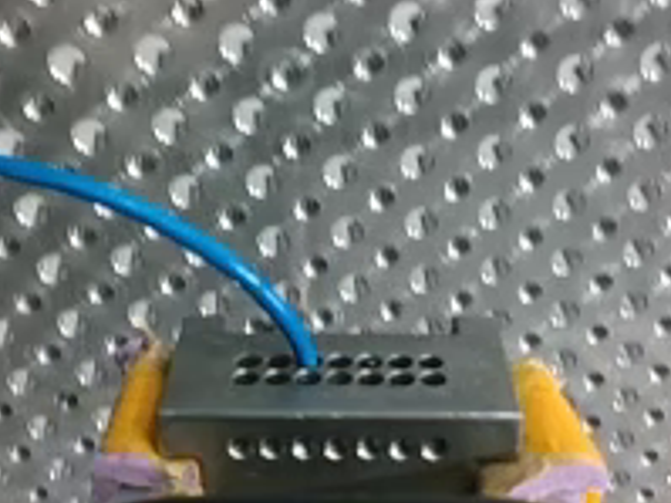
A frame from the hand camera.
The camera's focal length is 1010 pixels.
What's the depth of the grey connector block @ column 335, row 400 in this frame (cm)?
approx. 13.3 centimeters
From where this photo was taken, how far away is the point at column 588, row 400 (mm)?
approx. 321 millimeters
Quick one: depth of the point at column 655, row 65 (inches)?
approx. 9.8 inches
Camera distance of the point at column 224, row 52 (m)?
approx. 0.238 meters
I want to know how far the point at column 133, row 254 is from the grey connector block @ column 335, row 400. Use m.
approx. 0.152 meters
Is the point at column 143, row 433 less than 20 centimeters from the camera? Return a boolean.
true
